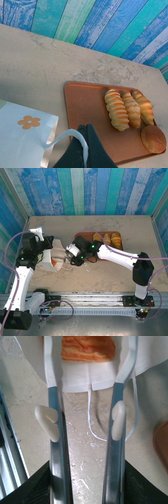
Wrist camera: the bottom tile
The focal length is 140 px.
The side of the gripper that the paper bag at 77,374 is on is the left.
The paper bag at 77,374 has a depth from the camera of 0.232 meters.
